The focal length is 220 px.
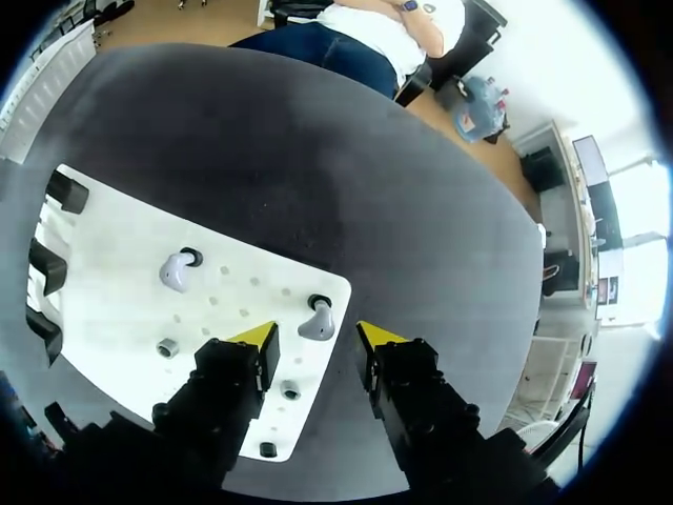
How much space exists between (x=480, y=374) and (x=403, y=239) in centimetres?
19.5

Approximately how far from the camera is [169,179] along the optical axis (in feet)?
0.40

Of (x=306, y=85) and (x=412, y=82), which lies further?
(x=412, y=82)

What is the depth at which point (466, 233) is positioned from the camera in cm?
18.8

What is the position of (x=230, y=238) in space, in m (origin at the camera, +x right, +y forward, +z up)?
(-0.056, 0.125, 0.004)

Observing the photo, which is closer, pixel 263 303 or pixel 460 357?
pixel 263 303

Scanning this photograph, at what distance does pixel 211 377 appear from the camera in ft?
0.21

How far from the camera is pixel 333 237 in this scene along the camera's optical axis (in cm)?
14.9

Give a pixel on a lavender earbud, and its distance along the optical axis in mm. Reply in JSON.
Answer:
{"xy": [317, 319], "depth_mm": 102}

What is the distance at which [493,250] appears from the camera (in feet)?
0.66

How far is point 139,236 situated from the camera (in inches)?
4.24

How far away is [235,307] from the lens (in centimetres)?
12.0

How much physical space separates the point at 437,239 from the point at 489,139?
2.11 metres

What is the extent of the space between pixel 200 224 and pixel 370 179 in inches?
4.97

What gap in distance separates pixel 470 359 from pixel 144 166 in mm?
342

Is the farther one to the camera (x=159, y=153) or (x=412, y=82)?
(x=412, y=82)

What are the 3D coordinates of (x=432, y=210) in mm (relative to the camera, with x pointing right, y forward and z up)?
(95, 177, 30)

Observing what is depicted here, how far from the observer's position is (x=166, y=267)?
0.08 metres
